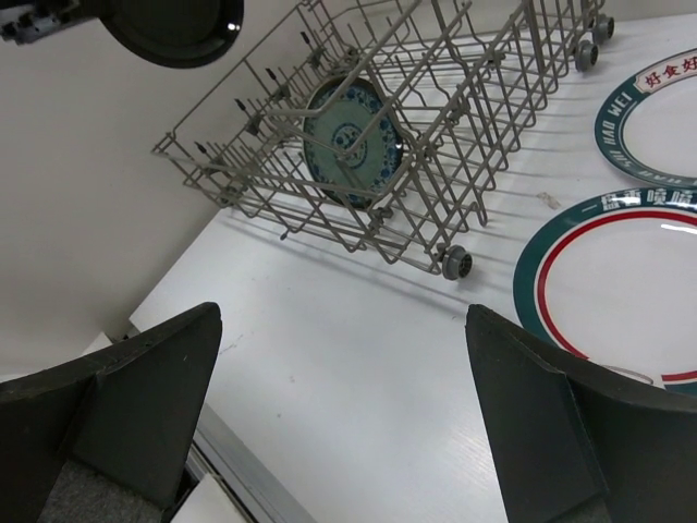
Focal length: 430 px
If the black plate at pixel (172, 33) were picked up and set down at the dish rack at pixel (461, 89), which way would it have moved across the image: left or right? Answer: Right.
After a forward step of 230 mm, would the gripper's fingertips sit short of the black plate at pixel (172, 33)? Answer: Yes.
